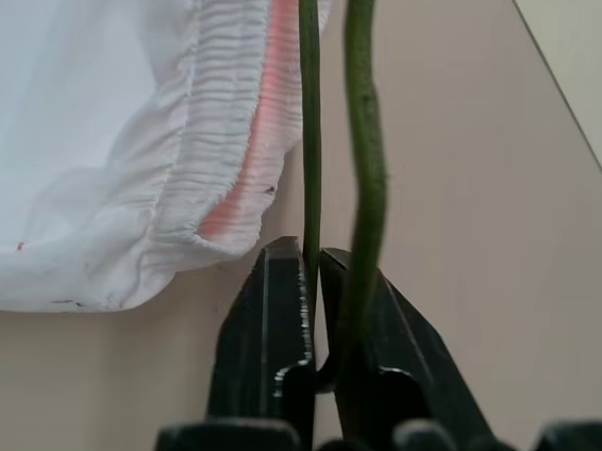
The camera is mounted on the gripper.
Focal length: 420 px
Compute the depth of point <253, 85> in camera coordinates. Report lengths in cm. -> 10.0 centimeters
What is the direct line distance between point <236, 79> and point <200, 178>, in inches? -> 1.0 inches
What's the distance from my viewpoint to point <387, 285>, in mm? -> 77 millimeters
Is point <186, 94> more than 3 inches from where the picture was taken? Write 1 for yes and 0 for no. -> 1
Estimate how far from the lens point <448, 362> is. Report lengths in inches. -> 2.6 inches
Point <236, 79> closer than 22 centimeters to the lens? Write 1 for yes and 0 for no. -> 1
